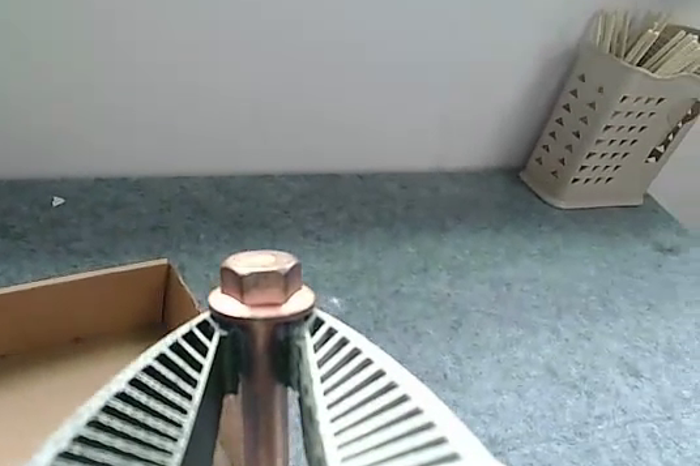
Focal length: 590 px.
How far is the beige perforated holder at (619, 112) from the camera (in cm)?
60.9
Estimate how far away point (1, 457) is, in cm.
29.2
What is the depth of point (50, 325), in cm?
34.1
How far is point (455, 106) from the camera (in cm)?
58.8
